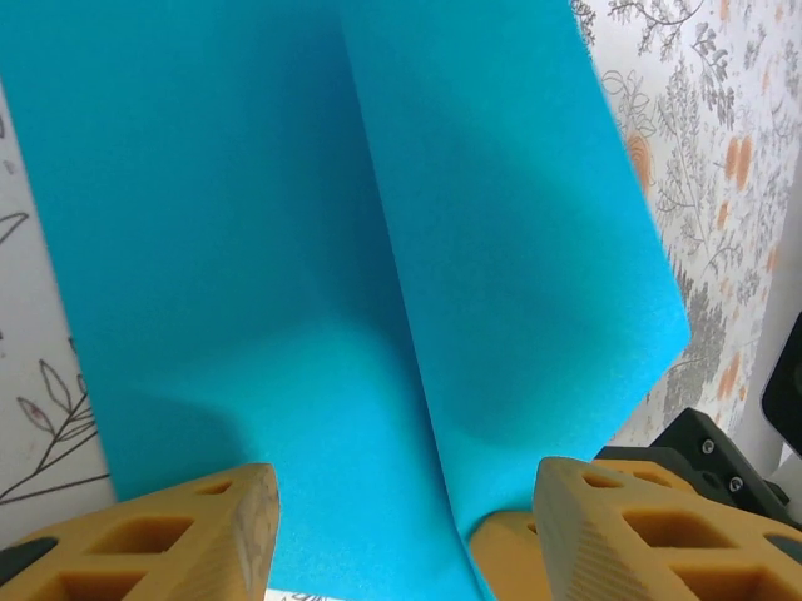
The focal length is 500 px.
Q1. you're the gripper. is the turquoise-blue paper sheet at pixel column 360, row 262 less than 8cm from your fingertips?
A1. yes

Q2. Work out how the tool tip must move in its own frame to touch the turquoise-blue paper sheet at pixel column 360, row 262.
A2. left: 1.0cm, up: 3.2cm, forward: 3.4cm

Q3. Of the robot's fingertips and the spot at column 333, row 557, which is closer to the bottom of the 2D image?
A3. the spot at column 333, row 557

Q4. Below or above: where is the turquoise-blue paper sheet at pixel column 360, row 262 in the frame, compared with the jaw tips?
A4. above

